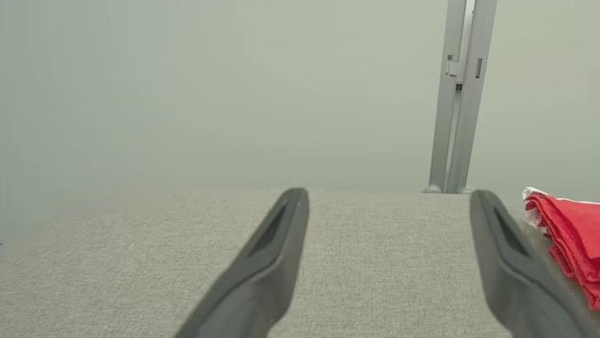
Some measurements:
Seen from the camera, the spot at (46, 21) lies at a depth of 31.0 inches.
The spot at (389, 160) sits 31.6 inches from the camera.
The spot at (537, 149) appears at a camera distance of 29.1 inches.
For the spot at (437, 66) versus the spot at (108, 221), closer to the camera is the spot at (108, 221).
The straight-line distance between the spot at (501, 54) and the spot at (46, 21) is 31.7 inches.
From the viewpoint of this photo, the spot at (277, 261) is 3.2 inches away.
Measured from the camera, the spot at (501, 54) is 26.8 inches away.
The distance separating the spot at (389, 160) and the spot at (277, 261) is roughly 29.3 inches.
